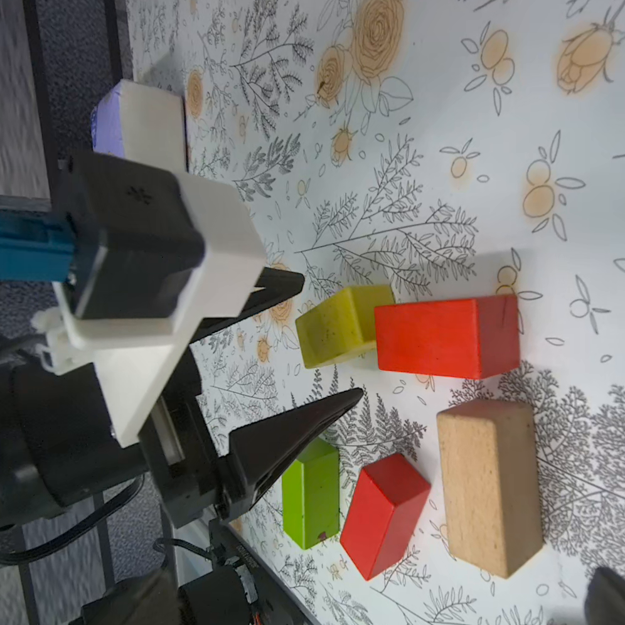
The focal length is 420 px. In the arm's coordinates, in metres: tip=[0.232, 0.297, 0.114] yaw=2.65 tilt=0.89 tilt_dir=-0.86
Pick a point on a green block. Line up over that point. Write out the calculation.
Green block: pixel (312, 475)
Going straight down, the gripper lands at: (582, 460)
Gap right in the picture ~ -0.159 m
Gap up in the picture ~ -0.057 m
Picture right, in the arm's axes = (cos(yaw), sin(yaw)) = (cos(2.65), sin(2.65)) = (-0.882, 0.472)
Picture up, in the arm's axes = (-sin(yaw), cos(yaw)) = (-0.472, -0.882)
Move = gap right * picture right + gap up * picture up = -0.159 * (-0.882, 0.472) + (-0.057) * (-0.472, -0.882) = (0.167, -0.025) m
Target = tip + move = (0.232, 0.297) + (0.167, -0.025) = (0.399, 0.272) m
Distance to move = sqrt(0.167**2 + (-0.025)**2) = 0.169 m
Lined up before moving (within 0.02 m)? 0.169 >= 0.02, so no
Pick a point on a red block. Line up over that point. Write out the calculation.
Red block: pixel (446, 339)
Going straight down, the gripper lands at: (582, 460)
Gap right in the picture ~ -0.043 m
Gap up in the picture ~ 0.042 m
Picture right, in the arm's axes = (cos(yaw), sin(yaw)) = (cos(2.65), sin(2.65)) = (-0.882, 0.472)
Picture up, in the arm's axes = (-sin(yaw), cos(yaw)) = (-0.472, -0.882)
Move = gap right * picture right + gap up * picture up = -0.043 * (-0.882, 0.472) + 0.042 * (-0.472, -0.882) = (0.018, -0.057) m
Target = tip + move = (0.232, 0.297) + (0.018, -0.057) = (0.250, 0.240) m
Distance to move = sqrt(0.018**2 + (-0.057)**2) = 0.060 m
Lined up before moving (within 0.02 m)? 0.060 >= 0.02, so no
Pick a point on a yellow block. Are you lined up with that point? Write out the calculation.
Yellow block: pixel (337, 334)
Going straight down, the gripper lands at: (582, 460)
Gap right in the picture ~ -0.116 m
Gap up in the picture ~ 0.036 m
Picture right, in the arm's axes = (cos(yaw), sin(yaw)) = (cos(2.65), sin(2.65)) = (-0.882, 0.472)
Picture up, in the arm's axes = (-sin(yaw), cos(yaw)) = (-0.472, -0.882)
Move = gap right * picture right + gap up * picture up = -0.116 * (-0.882, 0.472) + 0.036 * (-0.472, -0.882) = (0.085, -0.087) m
Target = tip + move = (0.232, 0.297) + (0.085, -0.087) = (0.317, 0.210) m
Distance to move = sqrt(0.085**2 + (-0.087)**2) = 0.122 m
Lined up (within 0.02 m)? 0.122 >= 0.02, so no
